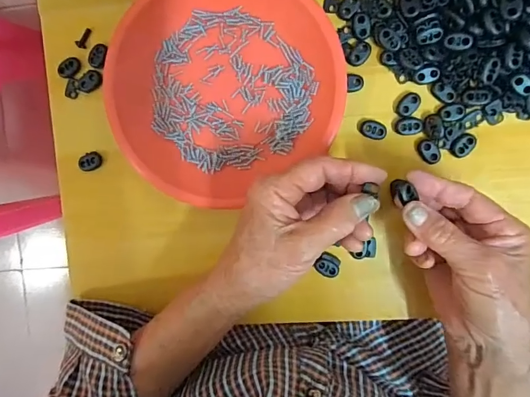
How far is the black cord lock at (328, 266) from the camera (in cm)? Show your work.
Opposite edges: (317, 259), (339, 273)
True span ≈ 2.3 cm
Span in the image = √((339 − 317)² + (273 − 259)²) = 26 px
Focal length ≈ 390 px
Depth = focal length × true span ÷ span in the image = 390 × 2.3 ÷ 26 = 34.5 cm
